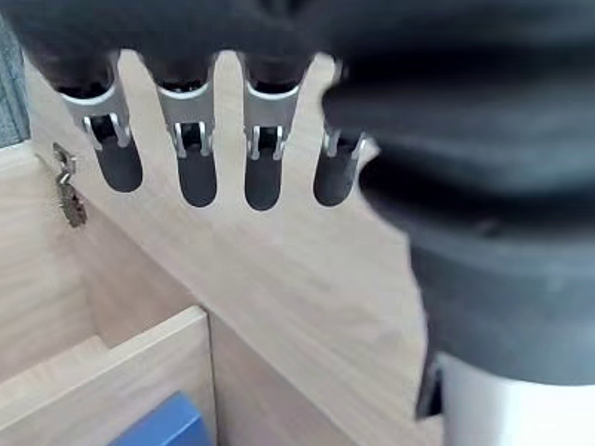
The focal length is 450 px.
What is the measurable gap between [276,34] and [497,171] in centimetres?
3.6

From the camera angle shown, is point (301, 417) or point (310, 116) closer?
point (310, 116)

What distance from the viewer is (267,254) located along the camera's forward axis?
0.314m

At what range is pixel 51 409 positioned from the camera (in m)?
0.286

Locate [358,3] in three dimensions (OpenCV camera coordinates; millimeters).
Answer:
(6, -23, 51)

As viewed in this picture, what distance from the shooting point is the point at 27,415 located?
0.895 ft

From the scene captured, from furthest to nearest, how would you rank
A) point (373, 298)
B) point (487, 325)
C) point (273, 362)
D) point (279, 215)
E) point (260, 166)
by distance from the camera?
point (273, 362) > point (279, 215) > point (373, 298) > point (260, 166) > point (487, 325)

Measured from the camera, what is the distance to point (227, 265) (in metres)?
0.349

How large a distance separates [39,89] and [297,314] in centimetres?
45.2

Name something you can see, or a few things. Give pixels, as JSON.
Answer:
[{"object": "door hinge", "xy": [67, 196]}]

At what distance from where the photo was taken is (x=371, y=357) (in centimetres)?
27.1

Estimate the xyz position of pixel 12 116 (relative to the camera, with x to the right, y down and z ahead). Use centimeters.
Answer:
(-39.7, -14.9, 61.2)

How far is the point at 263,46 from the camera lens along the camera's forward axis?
74 millimetres

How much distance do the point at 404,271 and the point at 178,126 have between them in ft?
0.510

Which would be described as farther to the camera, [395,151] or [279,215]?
[279,215]

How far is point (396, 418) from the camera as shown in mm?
267

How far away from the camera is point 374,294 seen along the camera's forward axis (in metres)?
0.261

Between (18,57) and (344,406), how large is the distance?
2.021 ft
